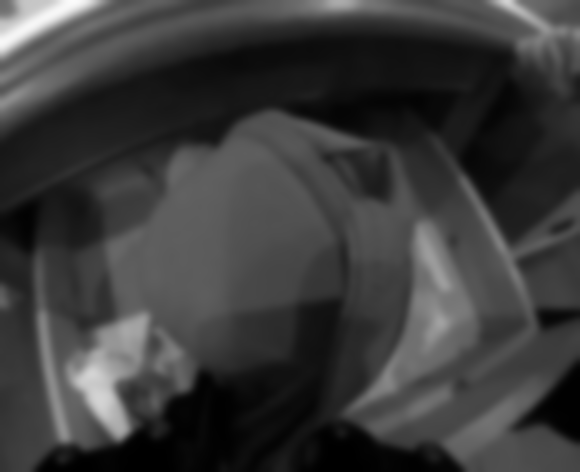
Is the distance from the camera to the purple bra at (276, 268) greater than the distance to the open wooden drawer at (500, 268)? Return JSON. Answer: {"value": false}
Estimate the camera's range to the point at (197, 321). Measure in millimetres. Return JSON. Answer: {"value_mm": 94}
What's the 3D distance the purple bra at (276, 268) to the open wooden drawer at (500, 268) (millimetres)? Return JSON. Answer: {"value_mm": 233}
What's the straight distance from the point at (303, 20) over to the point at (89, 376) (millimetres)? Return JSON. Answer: {"value_mm": 228}
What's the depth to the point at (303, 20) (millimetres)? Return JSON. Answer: {"value_mm": 90}
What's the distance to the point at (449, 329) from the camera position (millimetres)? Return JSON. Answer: {"value_mm": 249}
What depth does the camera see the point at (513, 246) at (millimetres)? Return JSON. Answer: {"value_mm": 344}
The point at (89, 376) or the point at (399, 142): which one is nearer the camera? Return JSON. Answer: {"value": "point at (89, 376)"}
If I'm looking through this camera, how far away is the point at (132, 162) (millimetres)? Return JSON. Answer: {"value_mm": 273}
